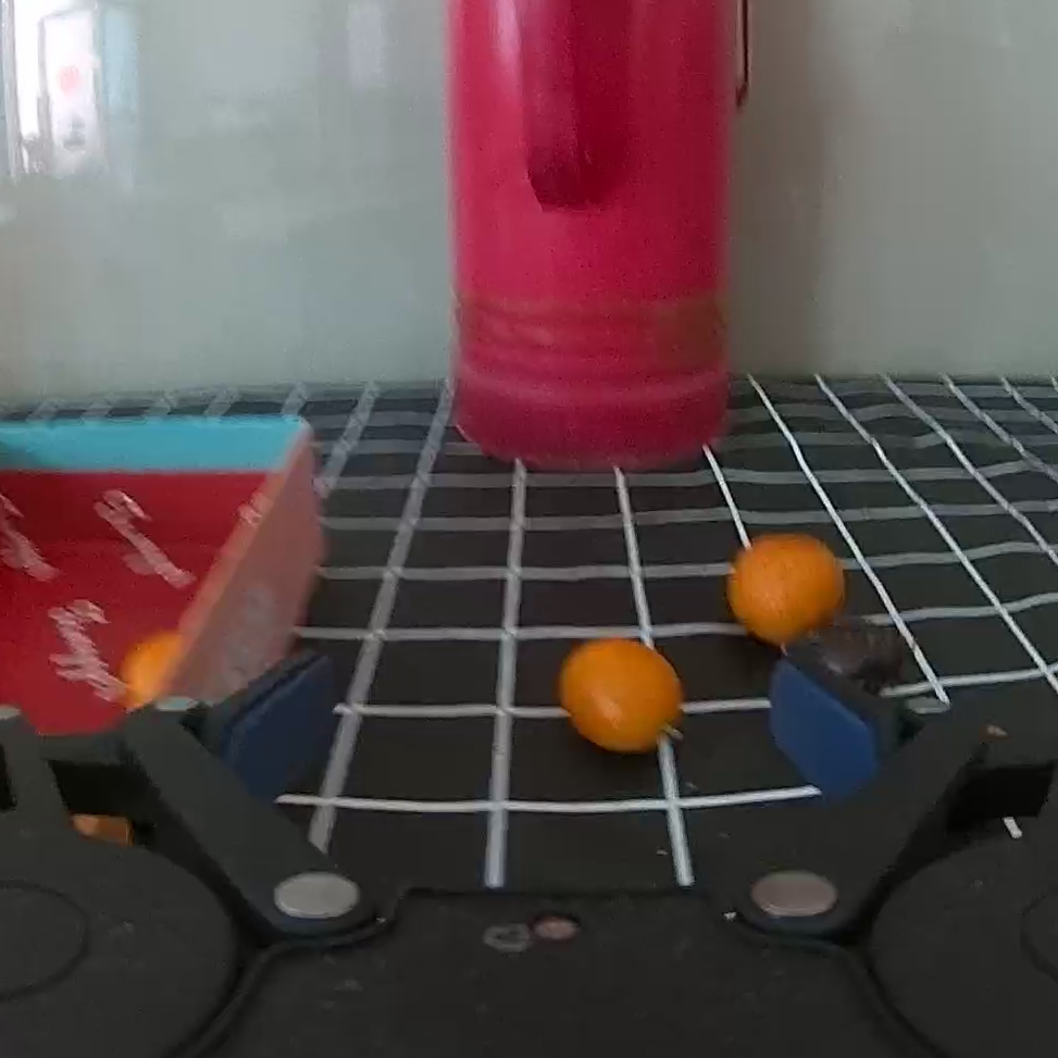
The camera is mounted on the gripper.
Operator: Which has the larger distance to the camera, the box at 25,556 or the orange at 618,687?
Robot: Of the two, the box at 25,556 and the orange at 618,687, the farther is the box.
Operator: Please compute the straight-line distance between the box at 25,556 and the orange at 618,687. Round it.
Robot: The distance separating the box at 25,556 and the orange at 618,687 is roughly 0.26 m.
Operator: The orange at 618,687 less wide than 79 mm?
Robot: yep
